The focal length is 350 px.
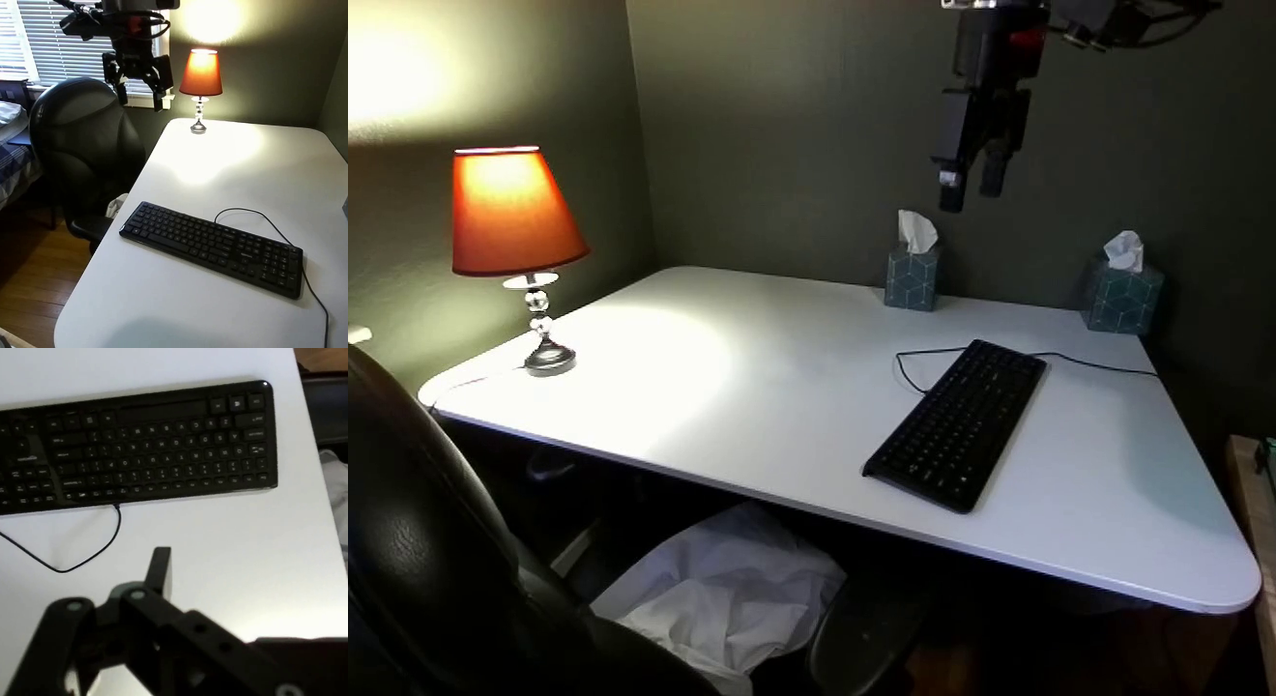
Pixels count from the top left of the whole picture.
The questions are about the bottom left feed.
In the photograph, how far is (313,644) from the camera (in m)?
0.093

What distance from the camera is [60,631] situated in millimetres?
99

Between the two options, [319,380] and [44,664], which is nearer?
[44,664]

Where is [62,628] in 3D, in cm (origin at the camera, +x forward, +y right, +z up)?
(10.0, -3.1, -2.9)

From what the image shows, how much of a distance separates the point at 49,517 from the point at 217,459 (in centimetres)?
26.5

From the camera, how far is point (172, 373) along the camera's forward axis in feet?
1.471

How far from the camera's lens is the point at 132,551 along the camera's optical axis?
55.1cm

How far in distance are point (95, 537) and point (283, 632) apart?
346 mm

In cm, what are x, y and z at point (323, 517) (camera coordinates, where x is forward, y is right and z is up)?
(50.0, 21.7, 0.7)

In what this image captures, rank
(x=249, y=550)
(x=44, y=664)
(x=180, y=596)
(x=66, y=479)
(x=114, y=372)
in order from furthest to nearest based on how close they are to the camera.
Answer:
(x=180, y=596)
(x=249, y=550)
(x=66, y=479)
(x=114, y=372)
(x=44, y=664)

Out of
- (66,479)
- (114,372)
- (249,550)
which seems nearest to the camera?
(114,372)

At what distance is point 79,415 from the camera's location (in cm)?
46.8

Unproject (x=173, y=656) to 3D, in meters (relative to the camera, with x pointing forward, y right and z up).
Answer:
(0.094, 0.000, -0.036)

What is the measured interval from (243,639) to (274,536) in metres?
0.197

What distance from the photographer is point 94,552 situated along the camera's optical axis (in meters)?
0.557

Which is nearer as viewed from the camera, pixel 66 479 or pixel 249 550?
pixel 66 479

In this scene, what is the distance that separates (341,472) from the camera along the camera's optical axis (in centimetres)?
63.9

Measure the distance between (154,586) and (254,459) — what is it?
1.206ft

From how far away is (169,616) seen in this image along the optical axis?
0.100 metres

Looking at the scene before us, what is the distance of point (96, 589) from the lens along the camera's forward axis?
0.584 meters

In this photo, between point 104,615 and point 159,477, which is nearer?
point 104,615

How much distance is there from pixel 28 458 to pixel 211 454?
24.4 centimetres

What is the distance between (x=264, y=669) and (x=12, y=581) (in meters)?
0.594
